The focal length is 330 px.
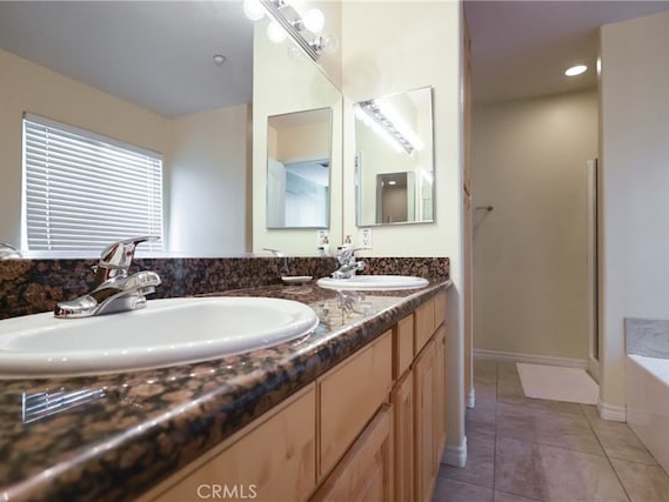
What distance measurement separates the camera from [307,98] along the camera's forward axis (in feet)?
5.46

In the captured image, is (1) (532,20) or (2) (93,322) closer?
(2) (93,322)

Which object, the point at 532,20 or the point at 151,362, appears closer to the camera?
the point at 151,362

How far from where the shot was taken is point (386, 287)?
3.72 ft

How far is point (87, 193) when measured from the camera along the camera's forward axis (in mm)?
668

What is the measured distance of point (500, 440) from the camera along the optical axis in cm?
175

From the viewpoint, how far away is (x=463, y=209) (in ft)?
5.71

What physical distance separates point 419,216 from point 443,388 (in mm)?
808

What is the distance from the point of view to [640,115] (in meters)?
1.94

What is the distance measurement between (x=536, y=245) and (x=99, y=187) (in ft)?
10.4

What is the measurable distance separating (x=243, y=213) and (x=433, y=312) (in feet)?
2.52

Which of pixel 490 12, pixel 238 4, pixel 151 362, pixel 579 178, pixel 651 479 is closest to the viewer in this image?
pixel 151 362

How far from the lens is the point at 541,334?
9.47ft

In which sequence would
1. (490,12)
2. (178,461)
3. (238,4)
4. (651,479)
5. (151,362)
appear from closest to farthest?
(178,461)
(151,362)
(238,4)
(651,479)
(490,12)

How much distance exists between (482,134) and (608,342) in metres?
1.96

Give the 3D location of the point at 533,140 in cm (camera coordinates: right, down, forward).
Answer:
(173, -96, 290)

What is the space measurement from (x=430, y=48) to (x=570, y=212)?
2001 mm

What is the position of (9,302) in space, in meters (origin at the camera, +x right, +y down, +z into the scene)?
(-0.53, 0.08, 0.55)

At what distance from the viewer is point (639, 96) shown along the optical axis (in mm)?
1944

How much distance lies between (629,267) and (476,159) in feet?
5.03

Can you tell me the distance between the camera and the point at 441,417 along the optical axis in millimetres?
1399

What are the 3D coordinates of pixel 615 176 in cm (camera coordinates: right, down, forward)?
(168, -44, 199)

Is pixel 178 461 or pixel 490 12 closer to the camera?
pixel 178 461
